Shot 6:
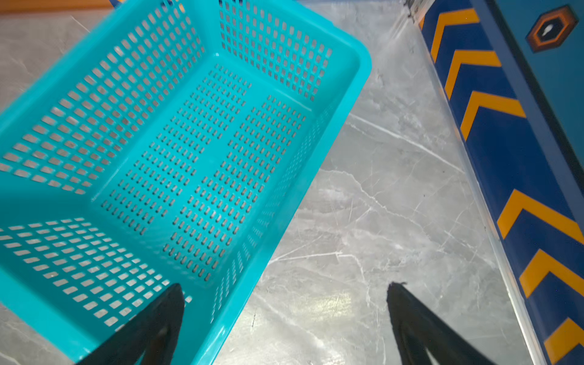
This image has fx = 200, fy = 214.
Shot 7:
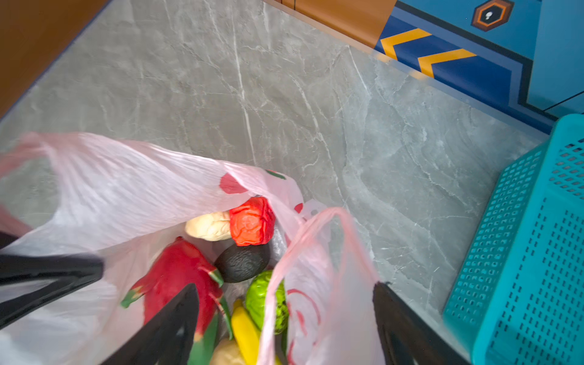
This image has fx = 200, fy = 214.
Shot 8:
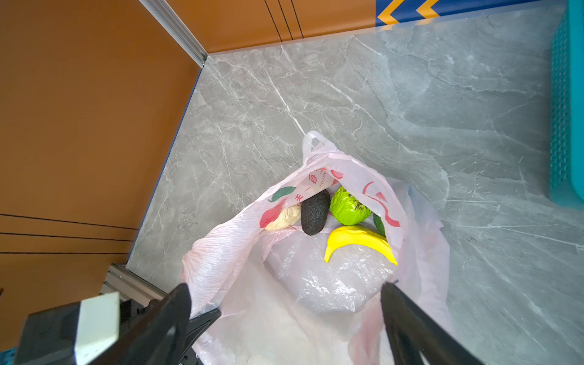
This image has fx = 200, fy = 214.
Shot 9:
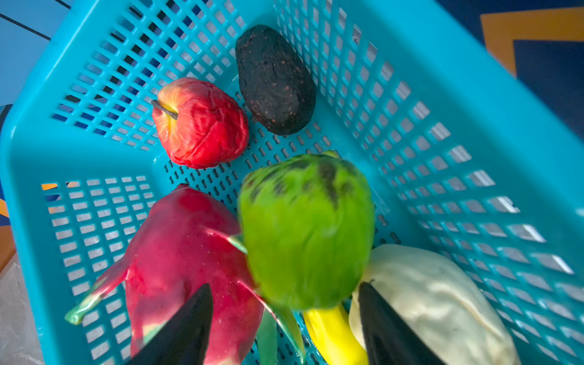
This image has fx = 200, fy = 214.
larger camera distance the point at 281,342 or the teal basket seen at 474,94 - the point at 281,342
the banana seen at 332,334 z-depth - 0.141m
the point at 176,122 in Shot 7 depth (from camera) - 0.399m
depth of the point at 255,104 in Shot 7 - 0.404m
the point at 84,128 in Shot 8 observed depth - 0.523m
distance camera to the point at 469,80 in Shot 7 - 0.398m
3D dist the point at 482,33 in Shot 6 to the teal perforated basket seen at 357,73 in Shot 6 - 0.294m
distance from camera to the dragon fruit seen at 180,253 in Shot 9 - 0.120m
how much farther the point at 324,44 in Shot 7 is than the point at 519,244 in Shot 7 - 0.195m
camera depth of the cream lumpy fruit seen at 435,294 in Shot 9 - 0.099m
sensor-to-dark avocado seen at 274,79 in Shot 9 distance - 0.139m
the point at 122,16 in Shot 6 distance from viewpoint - 0.214m
